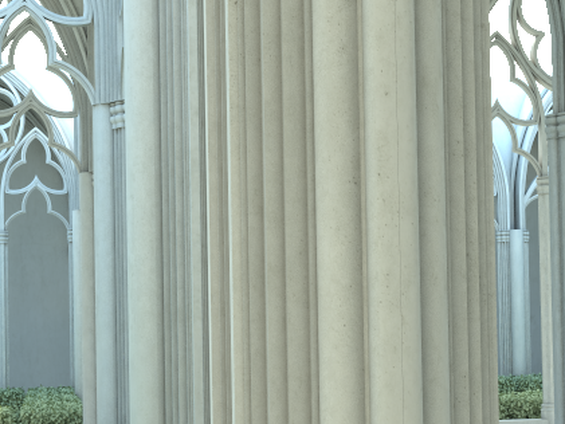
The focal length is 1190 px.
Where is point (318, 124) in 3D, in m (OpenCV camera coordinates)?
(0.09, -0.21, 2.92)

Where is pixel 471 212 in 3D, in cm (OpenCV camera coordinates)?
(49, 0, 307)

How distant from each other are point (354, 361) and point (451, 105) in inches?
28.1

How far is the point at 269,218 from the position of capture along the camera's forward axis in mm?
2965

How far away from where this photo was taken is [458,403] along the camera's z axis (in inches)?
117

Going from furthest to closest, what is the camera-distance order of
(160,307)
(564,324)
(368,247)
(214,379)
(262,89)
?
(564,324) > (160,307) > (214,379) > (262,89) > (368,247)

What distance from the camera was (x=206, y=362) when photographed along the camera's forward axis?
21.4ft

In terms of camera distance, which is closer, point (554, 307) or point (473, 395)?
point (473, 395)

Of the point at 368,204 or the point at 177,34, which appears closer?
the point at 368,204

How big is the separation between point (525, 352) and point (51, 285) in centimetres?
1110

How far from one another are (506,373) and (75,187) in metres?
10.0

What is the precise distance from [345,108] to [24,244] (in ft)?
85.3

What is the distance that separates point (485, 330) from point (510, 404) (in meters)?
14.7

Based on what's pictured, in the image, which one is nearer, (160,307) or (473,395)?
(473,395)

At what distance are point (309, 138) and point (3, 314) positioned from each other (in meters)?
21.7

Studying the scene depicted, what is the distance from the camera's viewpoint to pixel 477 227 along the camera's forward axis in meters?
3.07

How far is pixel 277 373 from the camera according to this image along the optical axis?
9.60 feet

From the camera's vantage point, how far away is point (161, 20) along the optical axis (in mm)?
6831

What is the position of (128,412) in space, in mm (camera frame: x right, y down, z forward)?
(-1439, 1869, 10983)

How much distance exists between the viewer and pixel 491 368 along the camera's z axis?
10.2 feet

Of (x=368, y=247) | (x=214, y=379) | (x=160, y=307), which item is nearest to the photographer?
(x=368, y=247)

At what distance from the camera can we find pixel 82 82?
1143cm

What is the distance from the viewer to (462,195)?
3038 mm
